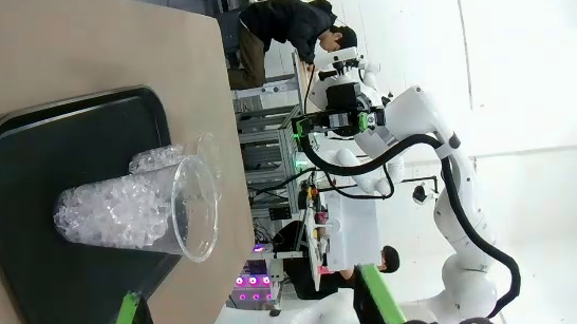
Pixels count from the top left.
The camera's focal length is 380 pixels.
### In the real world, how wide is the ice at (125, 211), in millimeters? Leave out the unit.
61

